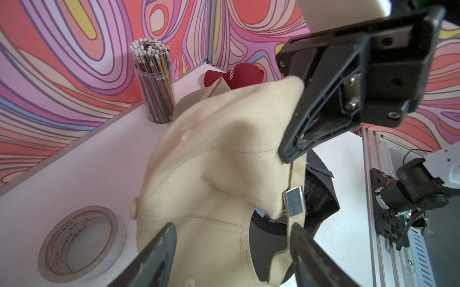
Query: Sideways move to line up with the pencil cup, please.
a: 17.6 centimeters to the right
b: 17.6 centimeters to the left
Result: b
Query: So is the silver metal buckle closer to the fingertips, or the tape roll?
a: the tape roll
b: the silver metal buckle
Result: b
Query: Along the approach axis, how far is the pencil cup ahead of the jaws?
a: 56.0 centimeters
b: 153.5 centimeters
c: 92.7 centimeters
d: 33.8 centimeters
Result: d
